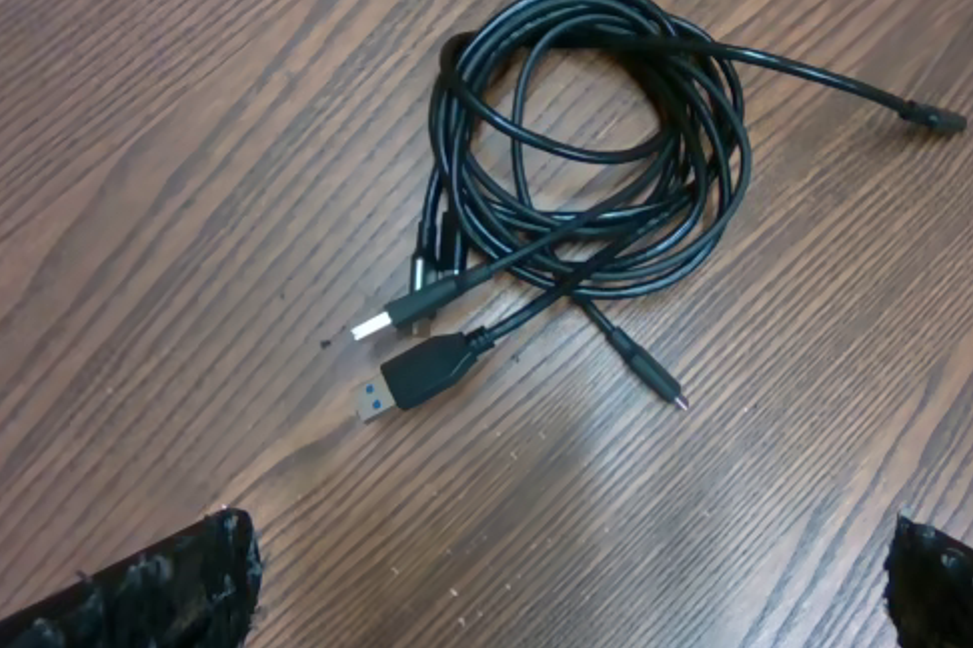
> Operator check: the coil at pixel x=721, y=181 left or right of TCP?
right
> My fingers vs the black plug at pixel x=423, y=377: how far apart, left to right (centimetres)? Just the number. Use signs: + is right.
-5.0
> Could you work out how far sideways the hand must move to line up with the thin plug at pixel x=657, y=379 (centimetres)? Just the number. Positive means right.
+2.8
> Vertical misalignment, gripper frame, to the coil at pixel x=721, y=181: how much and which way (centimetres)? Just the number. Positive means down.
-1.3
> Camera distance of the coil at pixel x=721, y=181 (centimetres)? Just the number.
23.9
